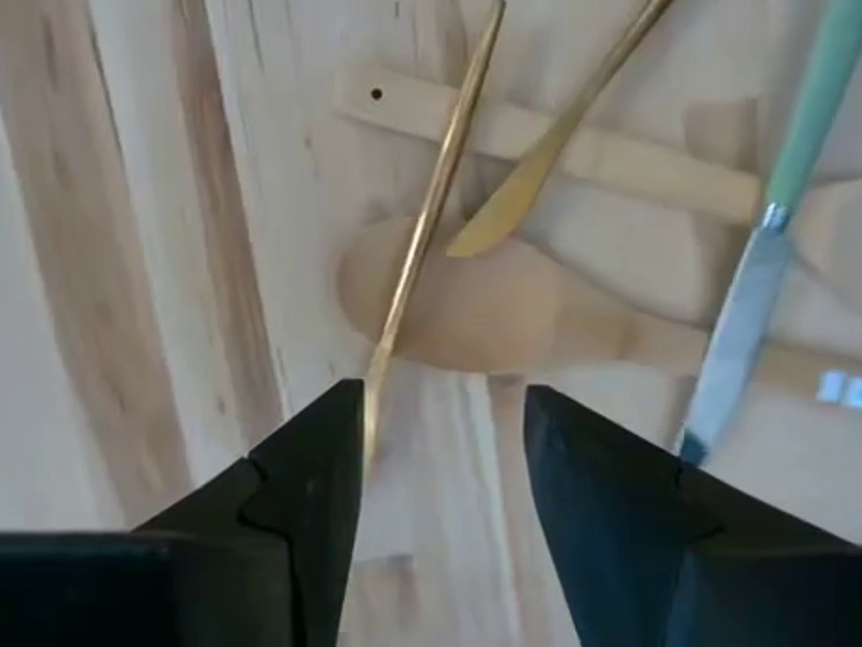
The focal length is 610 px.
Suppose the wooden spoon at column 506, row 315 gets carried past the green-handled knife at column 769, row 246 to its far side. Would it go right or left across the image?
Answer:
Right.
Does moving the green-handled knife at column 769, row 246 a short way to the left in the image take it farther from the wooden spoon at column 506, row 315?
Answer:
No.
